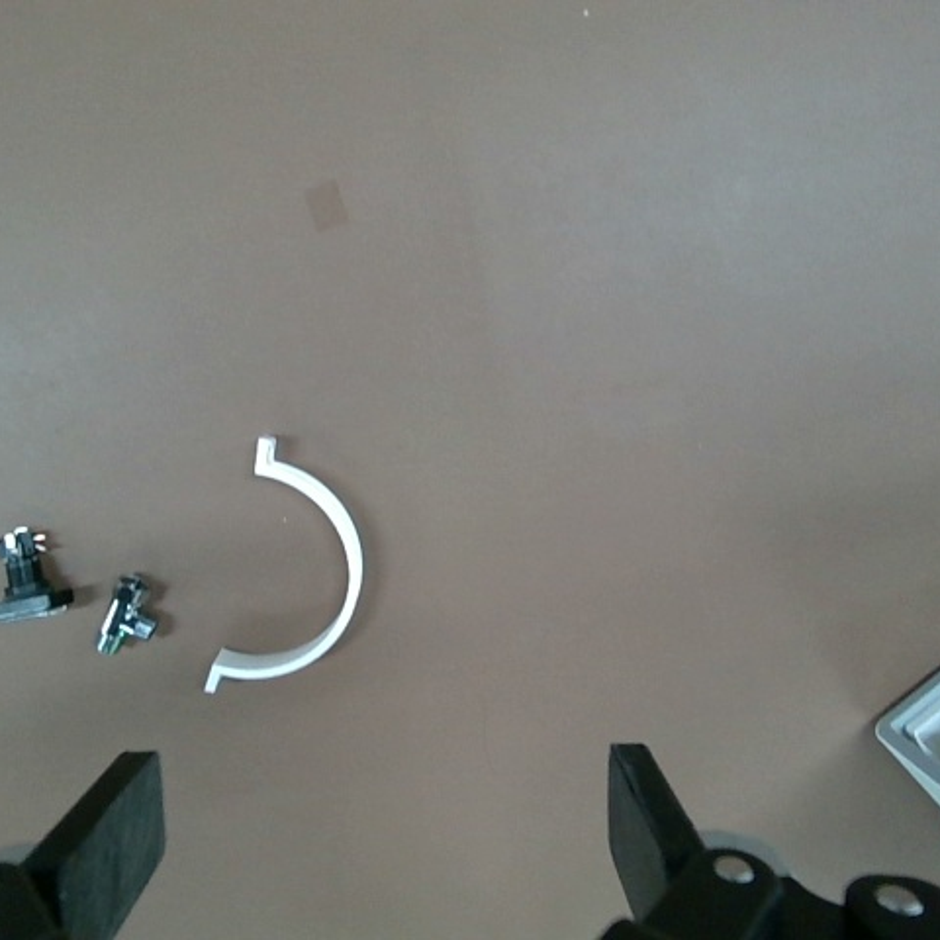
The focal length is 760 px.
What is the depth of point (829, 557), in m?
0.560
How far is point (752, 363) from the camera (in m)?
0.540
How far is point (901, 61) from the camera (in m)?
0.509
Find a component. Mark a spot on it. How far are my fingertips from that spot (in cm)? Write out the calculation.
Where the fingertips would meet: pixel (389, 765), depth ≈ 16.4 cm
Component: pixel (32, 598), depth ≈ 55.3 cm
Ahead = object depth - fingertip depth = 55.3 - 16.4 = 38.9 cm
Right of the fingertips ≈ -28.6 cm
Down from the fingertips ≈ 2.6 cm
Straight-line distance = sqrt(ahead^2 + right^2 + down^2) = sqrt(38.9^2 + (-28.6)^2 + 2.6^2) = 48.4 cm
